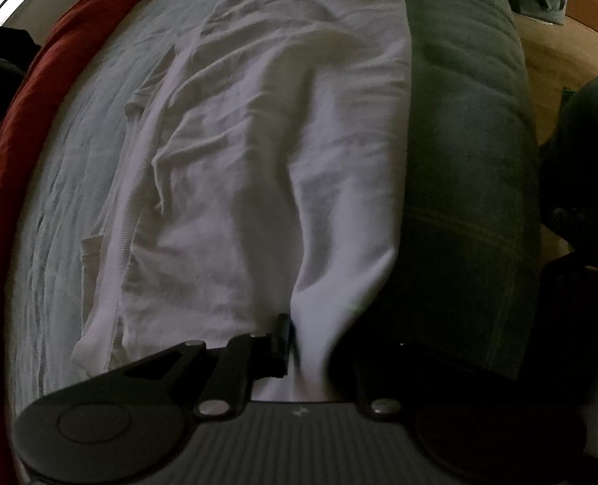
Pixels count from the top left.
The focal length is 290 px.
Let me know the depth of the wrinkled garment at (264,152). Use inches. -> roughly 6.5 inches
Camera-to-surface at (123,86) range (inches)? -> roughly 11.9 inches
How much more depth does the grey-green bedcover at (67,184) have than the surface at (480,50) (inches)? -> roughly 5.5 inches
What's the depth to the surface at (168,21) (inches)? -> roughly 12.9 inches
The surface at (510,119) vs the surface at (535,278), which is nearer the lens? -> the surface at (535,278)
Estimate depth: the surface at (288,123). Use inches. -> roughly 6.6 inches
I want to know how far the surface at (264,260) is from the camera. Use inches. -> roughly 6.0 inches
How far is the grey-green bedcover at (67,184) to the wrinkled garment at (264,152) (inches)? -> roughly 12.5 inches
